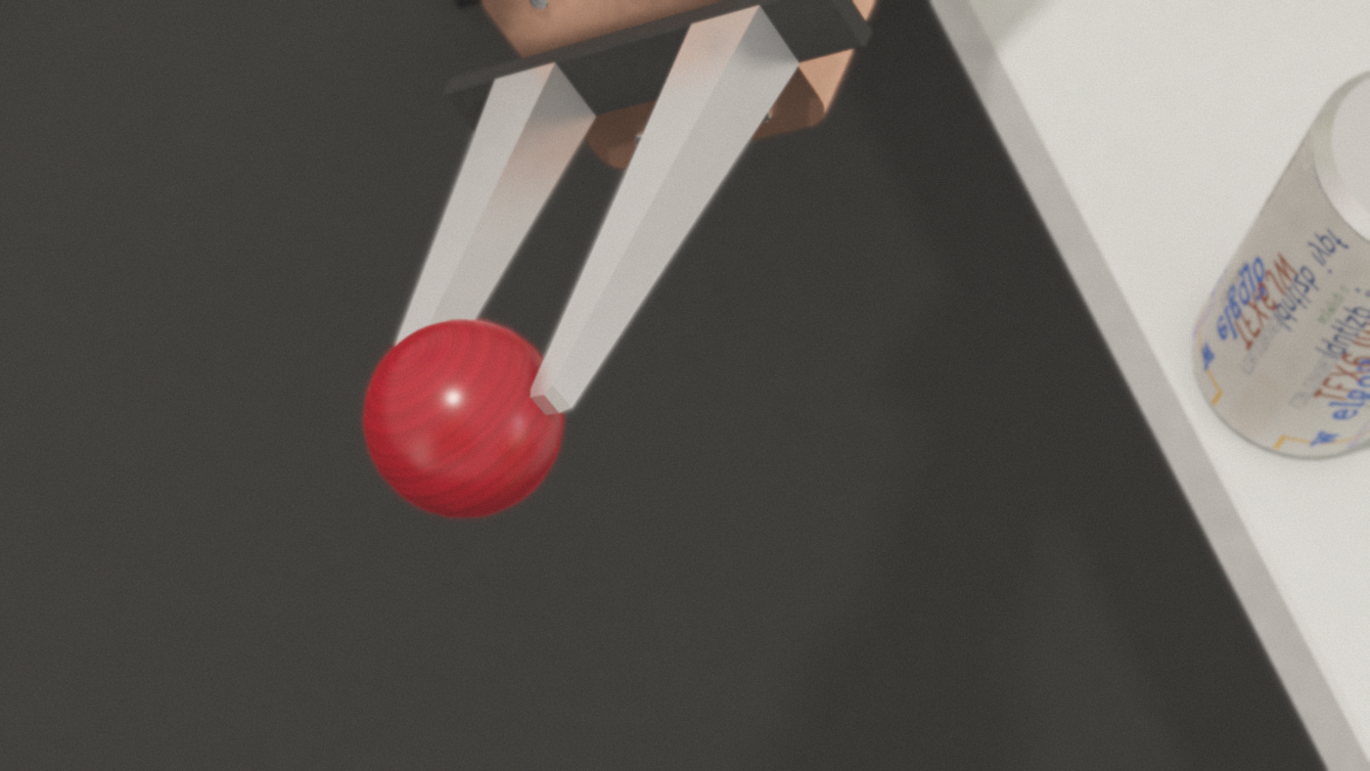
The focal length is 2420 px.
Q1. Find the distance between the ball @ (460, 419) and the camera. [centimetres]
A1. Maybe 46.5 cm.

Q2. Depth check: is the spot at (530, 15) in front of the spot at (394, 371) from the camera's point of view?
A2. no

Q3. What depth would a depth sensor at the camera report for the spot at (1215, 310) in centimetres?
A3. About 73.4 cm.

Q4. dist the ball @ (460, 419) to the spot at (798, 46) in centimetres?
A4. The distance is about 12.0 cm.

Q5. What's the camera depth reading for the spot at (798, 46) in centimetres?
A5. 52.3 cm.

